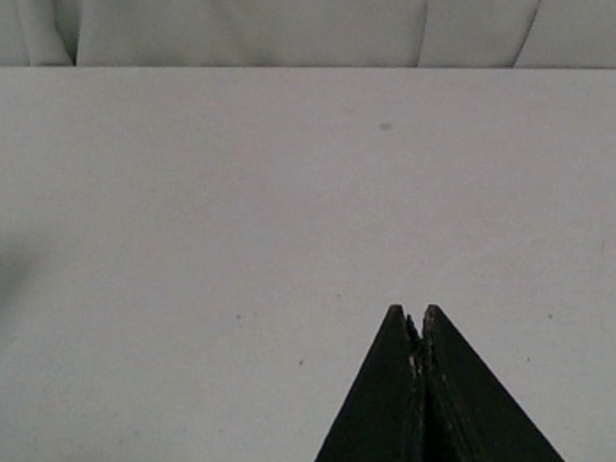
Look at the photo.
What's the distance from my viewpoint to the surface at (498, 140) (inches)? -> 18.2
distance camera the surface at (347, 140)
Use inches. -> 18.3
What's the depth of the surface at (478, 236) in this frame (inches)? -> 15.2
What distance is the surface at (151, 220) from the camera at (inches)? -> 16.0
